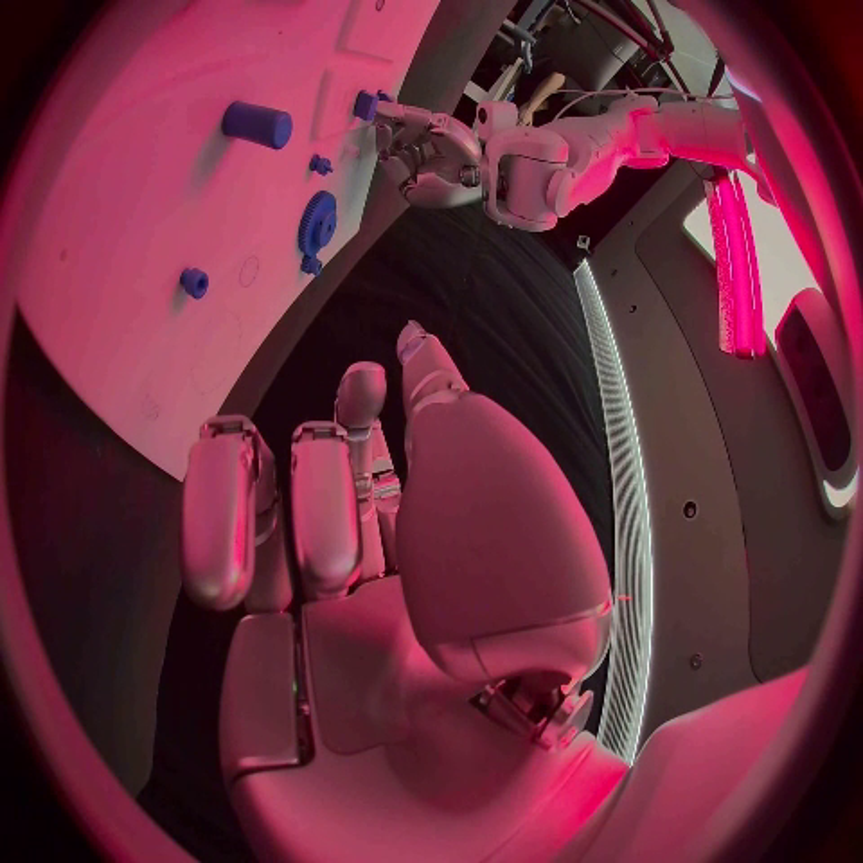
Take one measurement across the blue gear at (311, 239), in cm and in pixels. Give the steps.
Real size: about 7.5 cm
Edges: (301, 269), (329, 193)
Size in pixels = sqrt((329 - 301)^2 + (269 - 193)^2) = 81 px
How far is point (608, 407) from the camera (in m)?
1.44
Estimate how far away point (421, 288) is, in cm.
90.9
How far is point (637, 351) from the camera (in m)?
1.36
